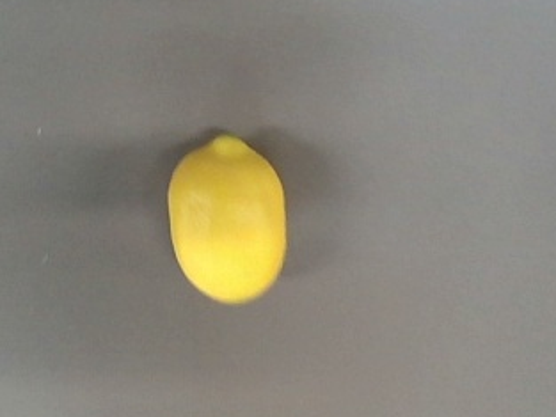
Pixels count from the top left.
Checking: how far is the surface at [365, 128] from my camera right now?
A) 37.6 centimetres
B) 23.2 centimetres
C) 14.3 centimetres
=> A) 37.6 centimetres
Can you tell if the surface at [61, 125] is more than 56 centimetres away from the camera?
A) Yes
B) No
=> B) No
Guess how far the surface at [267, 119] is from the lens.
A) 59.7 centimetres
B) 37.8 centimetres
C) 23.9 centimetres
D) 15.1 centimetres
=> B) 37.8 centimetres
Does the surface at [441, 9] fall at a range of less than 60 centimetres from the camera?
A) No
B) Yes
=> B) Yes
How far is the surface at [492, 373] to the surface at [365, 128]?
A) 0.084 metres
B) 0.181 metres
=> B) 0.181 metres
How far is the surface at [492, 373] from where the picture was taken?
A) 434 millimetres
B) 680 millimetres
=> A) 434 millimetres
